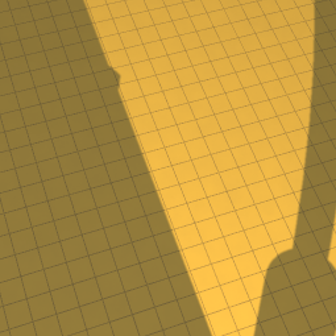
the depth at the spot at pixel 137,166? Use feet. Tell me briefly.
=> Seen from the camera, the spot at pixel 137,166 lies at a depth of 4.0 feet.
The spot at pixel 85,274 is how far from the camera? Use feet. Tell me briefly.
=> The spot at pixel 85,274 is at a depth of 3.7 feet.
Does the spot at pixel 75,314 appear closer to the camera than the spot at pixel 268,138 in this picture?
=> Yep
Quick one: depth of the spot at pixel 256,183? Use feet. Tell me briefly.
=> Looking through the camera, the spot at pixel 256,183 is about 4.0 feet away.
Camera distance of the spot at pixel 165,12? Use feet. Tell me briefly.
=> The camera sees the spot at pixel 165,12 at a depth of 4.5 feet.
